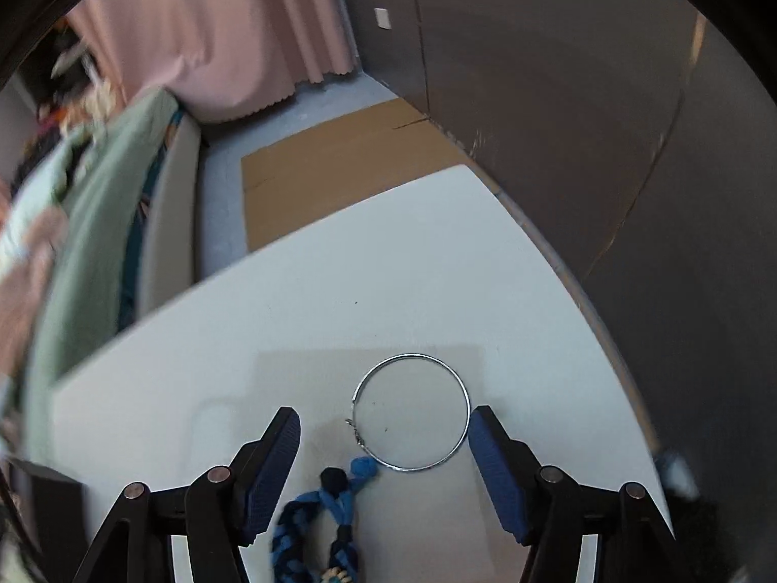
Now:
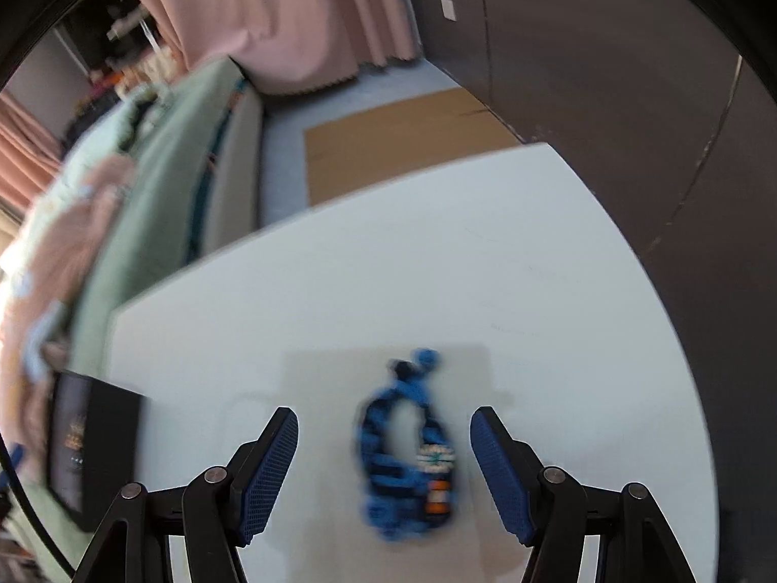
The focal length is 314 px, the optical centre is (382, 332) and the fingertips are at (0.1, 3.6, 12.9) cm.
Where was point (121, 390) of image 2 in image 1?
[60, 483]
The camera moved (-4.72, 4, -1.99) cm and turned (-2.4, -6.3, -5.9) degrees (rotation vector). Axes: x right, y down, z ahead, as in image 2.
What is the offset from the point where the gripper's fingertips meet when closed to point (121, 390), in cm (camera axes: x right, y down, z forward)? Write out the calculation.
In image 1: (60, 483)
Lens distortion: too large to triangulate
Estimated depth: about 16.5 cm
Right of the camera: about -18.9 cm
Down from the camera: about 4.2 cm
Offset = (right, down, depth) - fingertips = (-18.9, 4.2, 16.5) - (0.1, 3.6, 12.9) = (-19.0, 0.6, 3.6) cm
Between the fingers? no
